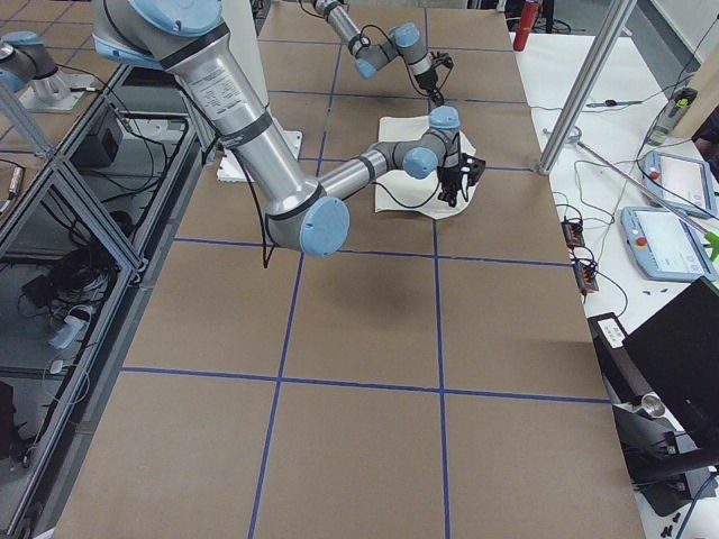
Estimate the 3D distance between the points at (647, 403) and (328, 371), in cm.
82.5
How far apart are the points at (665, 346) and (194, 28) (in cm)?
106.7
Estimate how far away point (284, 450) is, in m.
0.93
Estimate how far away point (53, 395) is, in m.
1.72
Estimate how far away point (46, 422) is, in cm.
166.2
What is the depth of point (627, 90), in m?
1.94
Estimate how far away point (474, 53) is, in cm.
191.2
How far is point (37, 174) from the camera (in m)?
1.49
